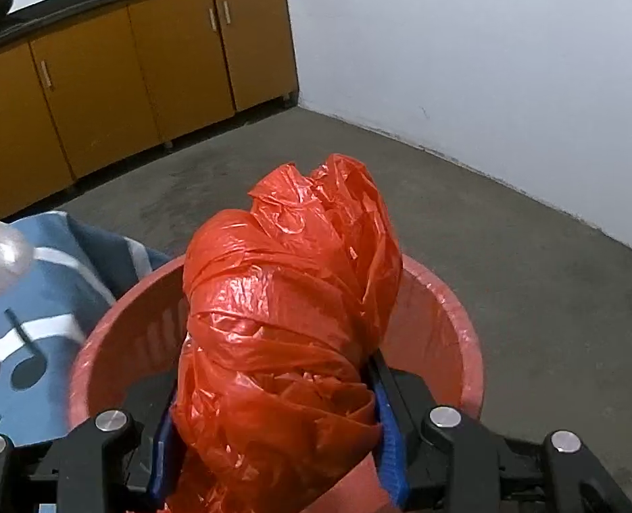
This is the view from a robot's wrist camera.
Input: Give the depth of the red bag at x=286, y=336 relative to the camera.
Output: The depth is 3.3 inches.
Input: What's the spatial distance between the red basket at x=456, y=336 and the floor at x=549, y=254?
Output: roughly 37.2 inches
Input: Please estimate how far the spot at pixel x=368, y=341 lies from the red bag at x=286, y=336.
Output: Best guess: 0.9 inches.
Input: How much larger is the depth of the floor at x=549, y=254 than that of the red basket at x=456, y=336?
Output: 30.1 inches farther.
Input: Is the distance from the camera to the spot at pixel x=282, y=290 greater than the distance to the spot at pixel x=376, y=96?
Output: no
